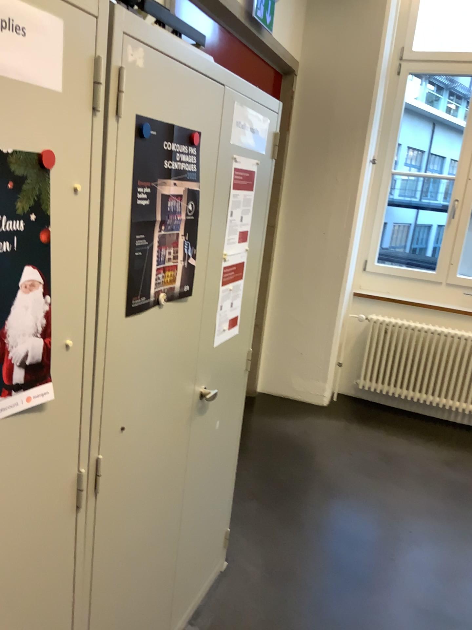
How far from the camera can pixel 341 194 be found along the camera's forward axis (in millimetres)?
3736

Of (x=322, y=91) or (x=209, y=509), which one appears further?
(x=322, y=91)

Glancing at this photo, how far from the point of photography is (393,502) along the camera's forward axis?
2865 mm

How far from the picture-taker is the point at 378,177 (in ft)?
13.3

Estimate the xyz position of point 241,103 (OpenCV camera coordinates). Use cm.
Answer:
(2, -60, 153)

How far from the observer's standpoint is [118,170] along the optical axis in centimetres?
102

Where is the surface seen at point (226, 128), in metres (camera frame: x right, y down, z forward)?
(-0.03, -0.51, 1.48)

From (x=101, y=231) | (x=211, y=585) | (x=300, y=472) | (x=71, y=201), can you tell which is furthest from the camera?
(x=300, y=472)

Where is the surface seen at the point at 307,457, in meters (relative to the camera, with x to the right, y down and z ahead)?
(0.45, 0.93, 3.25)

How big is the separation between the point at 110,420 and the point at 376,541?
1856 millimetres

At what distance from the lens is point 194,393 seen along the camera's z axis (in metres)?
1.61

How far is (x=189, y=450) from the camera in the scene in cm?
172

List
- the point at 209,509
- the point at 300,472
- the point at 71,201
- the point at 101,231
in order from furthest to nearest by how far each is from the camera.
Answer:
the point at 300,472
the point at 209,509
the point at 101,231
the point at 71,201

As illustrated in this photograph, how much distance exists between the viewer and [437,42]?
12.6ft

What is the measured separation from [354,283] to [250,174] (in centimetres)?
264

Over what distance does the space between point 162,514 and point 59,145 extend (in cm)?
115

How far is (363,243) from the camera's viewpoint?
13.4 feet

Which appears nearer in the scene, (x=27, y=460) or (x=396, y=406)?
(x=27, y=460)

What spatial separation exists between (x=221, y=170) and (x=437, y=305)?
299 centimetres

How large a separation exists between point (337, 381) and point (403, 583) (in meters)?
2.14

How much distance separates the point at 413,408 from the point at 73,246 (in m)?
3.64

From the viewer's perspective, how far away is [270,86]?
337 cm

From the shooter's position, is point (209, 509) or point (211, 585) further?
point (211, 585)
